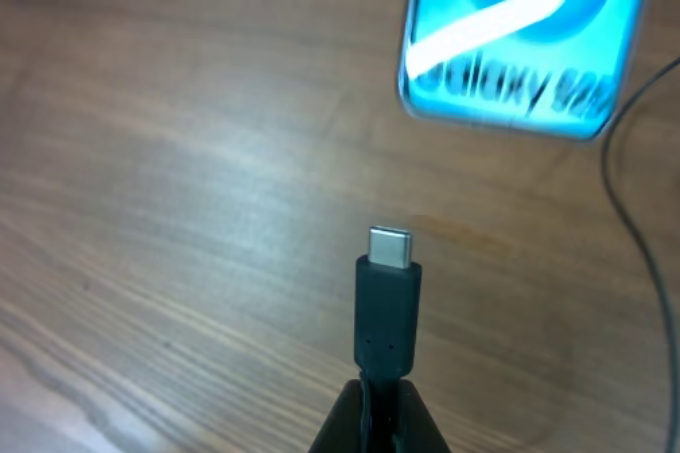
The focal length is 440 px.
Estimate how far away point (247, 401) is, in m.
0.347
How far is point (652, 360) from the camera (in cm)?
31.1
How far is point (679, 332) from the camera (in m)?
0.314
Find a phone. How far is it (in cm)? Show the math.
Pixel: (515, 62)
Edges: (403, 40), (623, 71)
Apparent size = √((623 − 403)² + (71 − 40)²) = 222 px
Physical size ≈ 6.0 cm
Depth = focal length × physical size / apparent size = 440 × 6.0 / 222 = 11.9 cm
